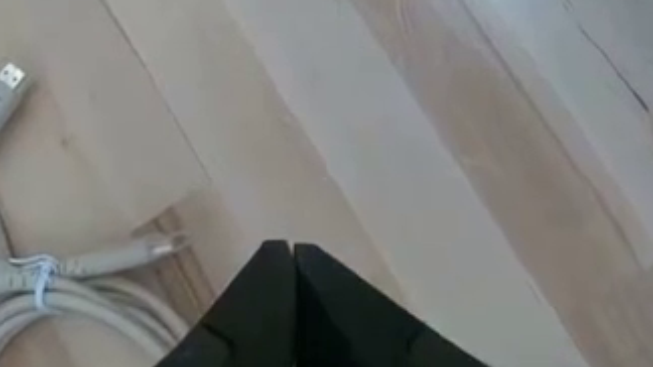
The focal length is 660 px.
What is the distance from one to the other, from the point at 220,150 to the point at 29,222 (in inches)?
3.78

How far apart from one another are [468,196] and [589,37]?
0.243ft

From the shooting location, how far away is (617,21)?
0.258 meters

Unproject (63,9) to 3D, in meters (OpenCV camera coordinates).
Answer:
(-0.118, -0.079, 0.280)

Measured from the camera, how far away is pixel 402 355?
70mm

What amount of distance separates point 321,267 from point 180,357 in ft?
0.113

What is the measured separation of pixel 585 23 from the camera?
259 millimetres

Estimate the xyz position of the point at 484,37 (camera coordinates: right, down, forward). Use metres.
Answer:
(0.060, -0.057, 0.262)

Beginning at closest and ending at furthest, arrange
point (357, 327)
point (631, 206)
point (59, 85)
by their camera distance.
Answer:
point (357, 327)
point (631, 206)
point (59, 85)

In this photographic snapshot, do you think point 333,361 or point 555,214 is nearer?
point 333,361

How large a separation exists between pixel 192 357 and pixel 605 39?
23.5 cm

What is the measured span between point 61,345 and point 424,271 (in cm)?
16.1

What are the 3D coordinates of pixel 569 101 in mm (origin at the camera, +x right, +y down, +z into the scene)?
(90, -31, 260)

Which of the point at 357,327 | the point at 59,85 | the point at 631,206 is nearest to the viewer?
the point at 357,327

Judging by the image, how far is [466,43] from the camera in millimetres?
263

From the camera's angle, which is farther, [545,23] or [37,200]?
[37,200]

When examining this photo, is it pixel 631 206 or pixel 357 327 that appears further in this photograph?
pixel 631 206

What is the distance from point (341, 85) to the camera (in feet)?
0.880

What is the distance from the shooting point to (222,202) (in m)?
0.274

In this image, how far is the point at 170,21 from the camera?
27.5 cm

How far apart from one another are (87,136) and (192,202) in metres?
0.057

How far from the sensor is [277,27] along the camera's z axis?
0.270m

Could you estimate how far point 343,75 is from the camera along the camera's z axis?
26.8 centimetres
